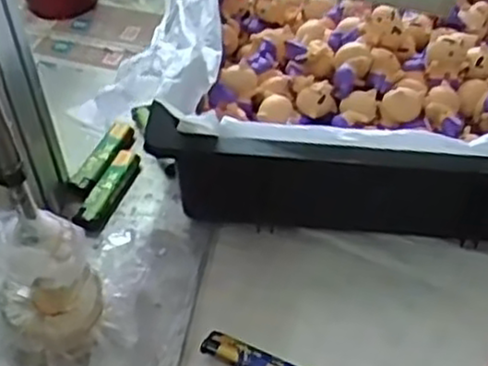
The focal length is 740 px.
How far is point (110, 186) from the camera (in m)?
0.569
